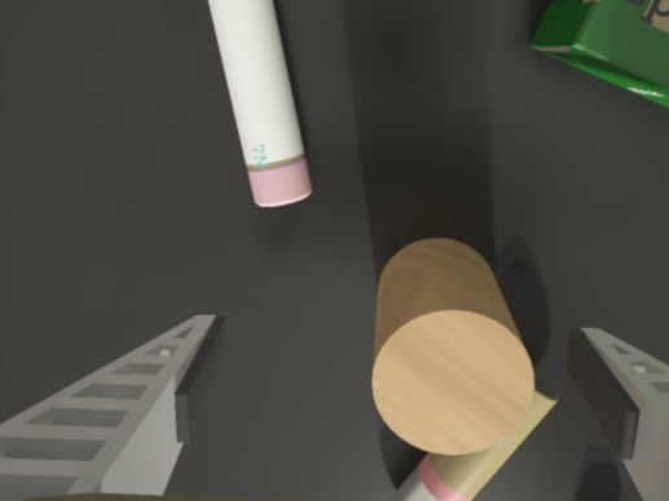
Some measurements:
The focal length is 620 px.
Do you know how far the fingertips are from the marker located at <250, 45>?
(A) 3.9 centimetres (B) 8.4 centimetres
(B) 8.4 centimetres
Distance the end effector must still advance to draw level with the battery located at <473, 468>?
1.8 centimetres
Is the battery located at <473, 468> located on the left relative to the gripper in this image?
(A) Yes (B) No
(B) No
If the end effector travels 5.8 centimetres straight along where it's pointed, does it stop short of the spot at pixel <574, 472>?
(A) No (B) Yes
(A) No
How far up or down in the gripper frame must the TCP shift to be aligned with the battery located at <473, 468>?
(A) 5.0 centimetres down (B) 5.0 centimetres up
(A) 5.0 centimetres down
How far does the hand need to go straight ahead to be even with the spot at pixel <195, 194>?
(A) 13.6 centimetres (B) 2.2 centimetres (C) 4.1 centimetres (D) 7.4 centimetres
(C) 4.1 centimetres
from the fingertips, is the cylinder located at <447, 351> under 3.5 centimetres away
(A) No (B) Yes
(B) Yes
